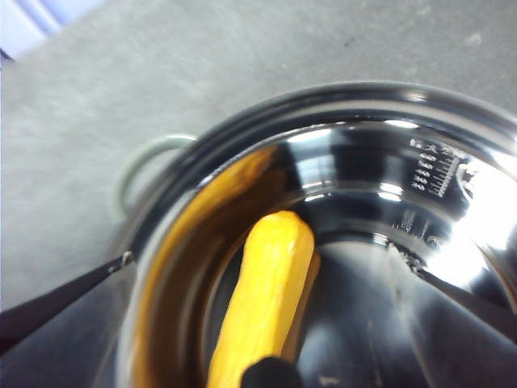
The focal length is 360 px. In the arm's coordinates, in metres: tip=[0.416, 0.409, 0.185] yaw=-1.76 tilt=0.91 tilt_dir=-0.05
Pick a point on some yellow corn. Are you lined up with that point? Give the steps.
Yellow corn: at (271, 292)
Going straight down, the gripper lands at: (290, 316)
Gap right in the image ≈ -0.009 m
Gap up in the image ≈ 0.011 m
Image right, in the arm's axes = (cos(yaw), sin(yaw)) = (cos(-1.76), sin(-1.76)) = (-0.188, -0.982)
Image up, in the arm's axes = (-sin(yaw), cos(yaw)) = (0.982, -0.188)
Move = gap right * image right + gap up * image up = -0.009 * (-0.188, -0.982) + 0.011 * (0.982, -0.188) = (0.012, 0.007) m
New position = tip + move = (0.416, 0.409) + (0.012, 0.007) = (0.428, 0.416) m
Length of the move = sqrt(0.012^2 + 0.007^2) = 0.014 m
Lined up (within 0.02 m)? 0.014 < 0.02, so yes
